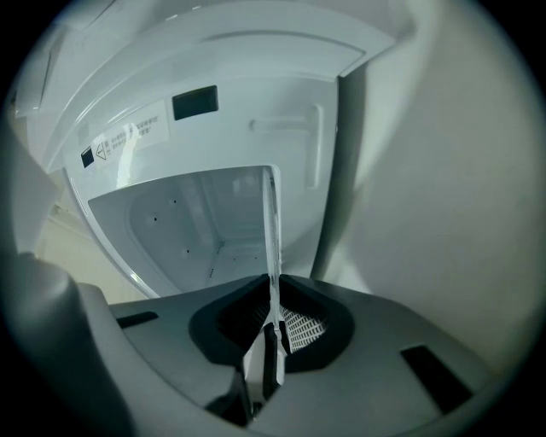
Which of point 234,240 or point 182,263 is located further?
point 234,240

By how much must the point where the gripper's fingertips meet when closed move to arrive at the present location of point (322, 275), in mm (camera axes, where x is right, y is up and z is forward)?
(57, -10, 20)

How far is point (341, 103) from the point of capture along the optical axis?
0.208ft

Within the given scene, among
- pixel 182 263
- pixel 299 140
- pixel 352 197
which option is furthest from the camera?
pixel 182 263

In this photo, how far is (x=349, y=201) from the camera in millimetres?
80

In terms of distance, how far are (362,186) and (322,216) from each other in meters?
0.030

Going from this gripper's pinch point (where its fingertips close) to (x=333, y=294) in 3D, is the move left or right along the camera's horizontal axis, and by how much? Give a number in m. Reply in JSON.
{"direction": "right", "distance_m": 0.044}

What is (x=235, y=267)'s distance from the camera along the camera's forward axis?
341 mm

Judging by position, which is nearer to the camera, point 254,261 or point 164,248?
point 164,248

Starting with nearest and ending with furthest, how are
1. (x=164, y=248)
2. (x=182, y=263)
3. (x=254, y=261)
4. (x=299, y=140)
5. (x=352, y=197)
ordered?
(x=299, y=140) → (x=352, y=197) → (x=164, y=248) → (x=182, y=263) → (x=254, y=261)

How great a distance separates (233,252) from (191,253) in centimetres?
13.6

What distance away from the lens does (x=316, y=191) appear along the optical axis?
2.69 inches

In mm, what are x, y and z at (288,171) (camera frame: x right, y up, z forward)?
(7, 22, 61)

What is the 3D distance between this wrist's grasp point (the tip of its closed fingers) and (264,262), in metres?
0.263

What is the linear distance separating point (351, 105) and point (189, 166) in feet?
0.320

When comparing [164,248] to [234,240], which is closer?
[164,248]

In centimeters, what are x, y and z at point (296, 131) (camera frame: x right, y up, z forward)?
(1.0, 3.8, 5.2)

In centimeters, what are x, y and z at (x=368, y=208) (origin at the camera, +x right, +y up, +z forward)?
(5.3, 0.4, 6.3)

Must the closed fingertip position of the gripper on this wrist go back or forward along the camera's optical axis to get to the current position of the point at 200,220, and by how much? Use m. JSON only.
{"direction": "forward", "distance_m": 0.215}

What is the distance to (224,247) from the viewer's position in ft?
1.297

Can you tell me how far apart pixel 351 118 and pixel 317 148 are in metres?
0.038

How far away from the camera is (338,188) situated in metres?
0.089

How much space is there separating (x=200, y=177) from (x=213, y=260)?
0.234 metres

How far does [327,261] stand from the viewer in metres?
0.117

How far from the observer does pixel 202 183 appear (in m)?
0.310

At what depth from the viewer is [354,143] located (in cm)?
6.5

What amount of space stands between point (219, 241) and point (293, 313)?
37.1 centimetres
